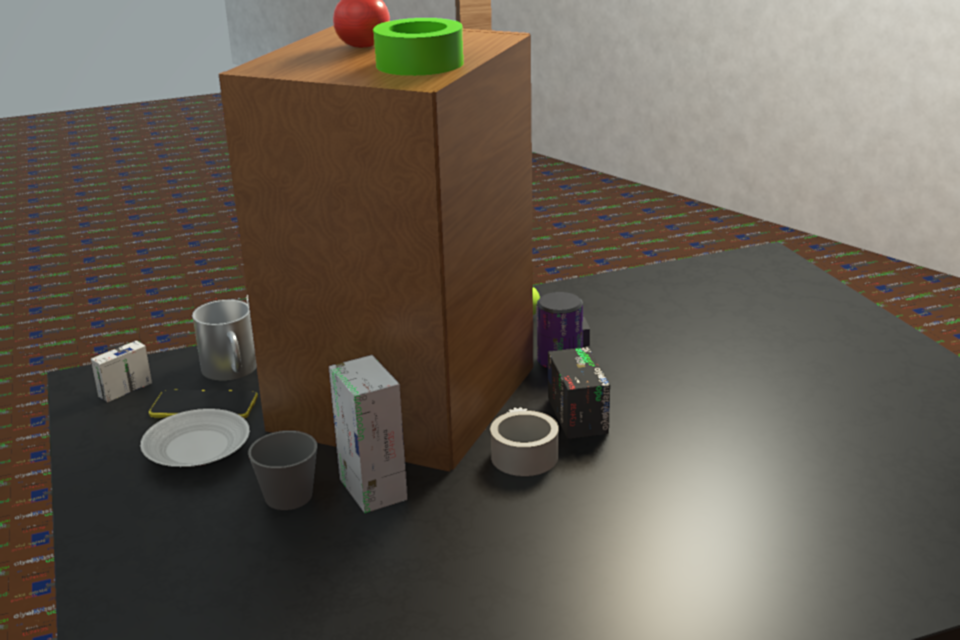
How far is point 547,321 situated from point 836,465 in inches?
19.36

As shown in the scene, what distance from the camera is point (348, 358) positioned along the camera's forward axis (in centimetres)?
159.1

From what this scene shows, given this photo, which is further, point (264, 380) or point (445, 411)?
point (264, 380)

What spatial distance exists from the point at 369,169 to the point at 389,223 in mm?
74

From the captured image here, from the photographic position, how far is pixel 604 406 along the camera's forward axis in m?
1.659

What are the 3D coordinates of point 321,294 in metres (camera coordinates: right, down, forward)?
(-0.216, -0.035, 1.562)

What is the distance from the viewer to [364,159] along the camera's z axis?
1442 millimetres

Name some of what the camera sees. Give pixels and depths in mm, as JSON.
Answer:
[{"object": "phone", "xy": [203, 400], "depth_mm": 1786}, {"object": "plate", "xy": [195, 437], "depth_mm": 1697}]

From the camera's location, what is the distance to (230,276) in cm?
394.2

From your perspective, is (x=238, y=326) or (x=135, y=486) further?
(x=238, y=326)

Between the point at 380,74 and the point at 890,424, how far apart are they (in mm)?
895

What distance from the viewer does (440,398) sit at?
1.557m

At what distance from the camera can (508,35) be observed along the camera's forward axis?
1.627m

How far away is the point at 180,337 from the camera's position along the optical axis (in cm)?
353.8

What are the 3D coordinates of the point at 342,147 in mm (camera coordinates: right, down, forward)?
(-174, -218, 1447)

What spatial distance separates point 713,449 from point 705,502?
0.132m

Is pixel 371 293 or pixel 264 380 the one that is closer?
pixel 371 293

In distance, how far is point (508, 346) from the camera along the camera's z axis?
174.2 cm
